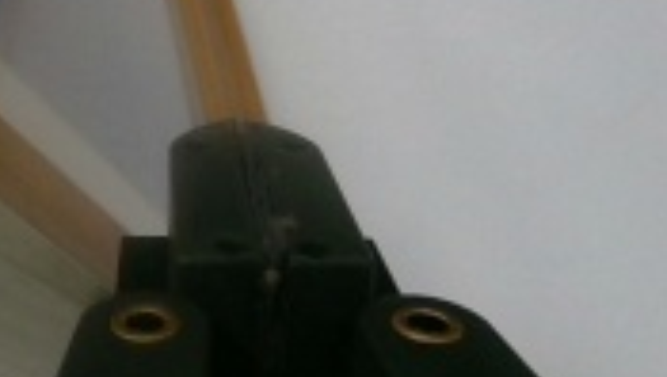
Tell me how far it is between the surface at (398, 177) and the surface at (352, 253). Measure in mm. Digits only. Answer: 162
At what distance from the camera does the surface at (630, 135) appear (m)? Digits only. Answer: 0.262
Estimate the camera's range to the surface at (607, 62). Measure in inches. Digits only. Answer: 11.0
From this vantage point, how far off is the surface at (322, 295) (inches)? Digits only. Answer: 3.3
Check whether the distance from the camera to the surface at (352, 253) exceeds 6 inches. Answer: nope
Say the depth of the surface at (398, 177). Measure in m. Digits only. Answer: 0.245
